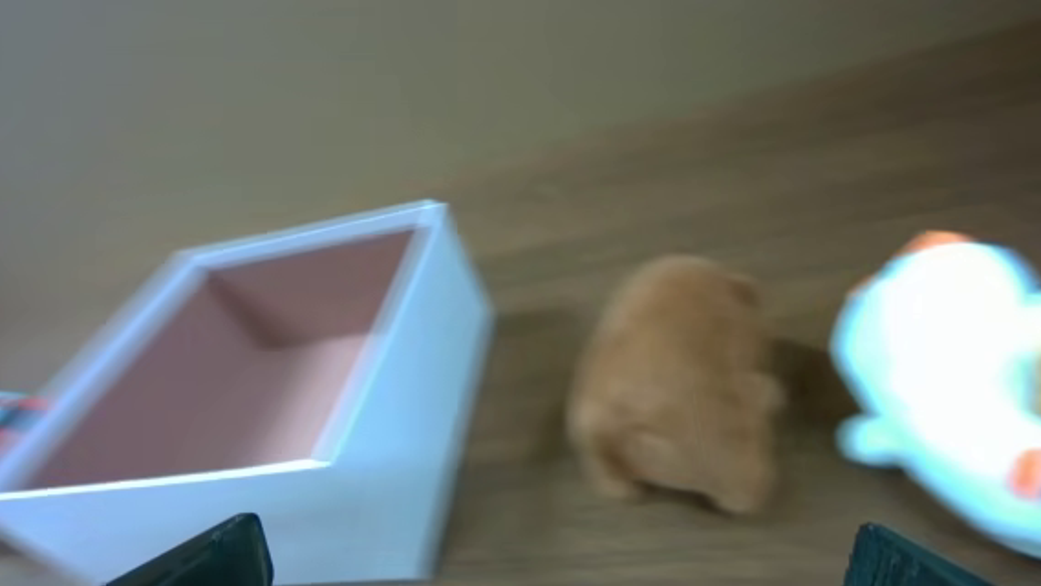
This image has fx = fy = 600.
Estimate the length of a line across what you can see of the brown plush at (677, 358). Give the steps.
Physical size ≈ 9.9 cm
Endpoints: (666, 485), (687, 257)
Size in the image = √((687 - 666)² + (485 - 257)²) = 229 px
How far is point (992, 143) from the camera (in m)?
0.407
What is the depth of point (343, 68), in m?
0.553
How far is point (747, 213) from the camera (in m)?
0.420
